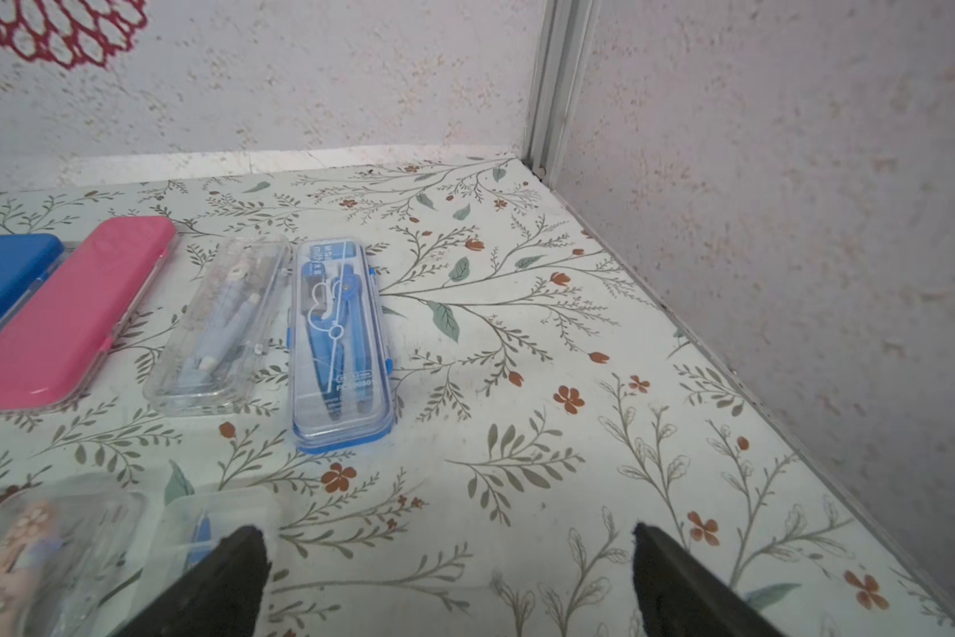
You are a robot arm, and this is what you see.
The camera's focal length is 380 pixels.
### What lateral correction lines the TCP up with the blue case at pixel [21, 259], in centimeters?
Left by 28.8 centimeters.

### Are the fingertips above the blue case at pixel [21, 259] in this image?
No.

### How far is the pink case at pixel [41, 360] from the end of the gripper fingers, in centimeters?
23.9 centimeters.

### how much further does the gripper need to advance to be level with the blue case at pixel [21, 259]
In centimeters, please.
18.3 centimeters.

